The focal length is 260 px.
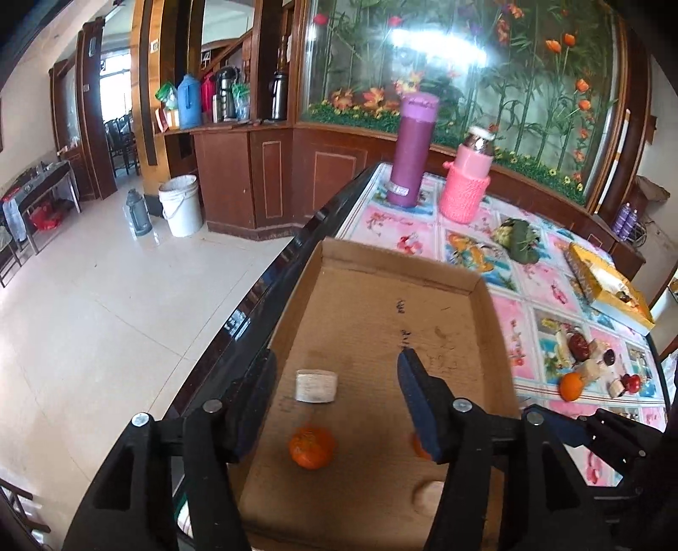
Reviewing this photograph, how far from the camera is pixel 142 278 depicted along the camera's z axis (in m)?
1.286

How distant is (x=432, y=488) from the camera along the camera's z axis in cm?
13.3

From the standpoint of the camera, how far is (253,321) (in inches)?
10.17

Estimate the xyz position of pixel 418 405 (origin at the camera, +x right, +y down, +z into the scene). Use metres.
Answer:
(0.029, 0.044, 0.085)

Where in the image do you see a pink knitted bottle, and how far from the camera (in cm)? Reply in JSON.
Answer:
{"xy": [466, 182], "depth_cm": 39.8}

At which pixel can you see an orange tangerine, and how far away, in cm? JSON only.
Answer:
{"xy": [312, 447], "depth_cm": 14.8}

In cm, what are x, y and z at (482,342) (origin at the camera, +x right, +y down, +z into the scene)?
(15.7, 6.2, 24.7)

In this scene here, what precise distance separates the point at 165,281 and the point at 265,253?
0.646 metres

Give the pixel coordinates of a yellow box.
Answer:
[606, 284]

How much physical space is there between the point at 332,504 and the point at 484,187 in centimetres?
50.9

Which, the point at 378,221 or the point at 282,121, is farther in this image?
the point at 282,121

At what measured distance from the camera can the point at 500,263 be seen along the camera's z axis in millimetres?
378

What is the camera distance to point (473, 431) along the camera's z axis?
61mm

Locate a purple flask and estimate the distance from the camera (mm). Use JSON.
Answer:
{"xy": [411, 153], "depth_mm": 405}

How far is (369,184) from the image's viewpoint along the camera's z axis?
51.4cm

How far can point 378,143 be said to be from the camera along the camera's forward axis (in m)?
1.151

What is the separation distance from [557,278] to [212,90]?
6.325 feet

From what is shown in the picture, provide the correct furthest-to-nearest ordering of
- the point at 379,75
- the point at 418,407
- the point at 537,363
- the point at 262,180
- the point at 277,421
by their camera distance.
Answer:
the point at 262,180
the point at 379,75
the point at 537,363
the point at 277,421
the point at 418,407

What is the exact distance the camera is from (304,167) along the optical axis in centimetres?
135.7

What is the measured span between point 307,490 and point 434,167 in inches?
52.98

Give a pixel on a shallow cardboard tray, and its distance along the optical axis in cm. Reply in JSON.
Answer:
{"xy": [382, 314], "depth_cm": 27.2}

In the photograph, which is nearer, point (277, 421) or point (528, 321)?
point (277, 421)

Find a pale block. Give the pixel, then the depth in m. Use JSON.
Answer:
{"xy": [317, 386], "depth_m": 0.184}
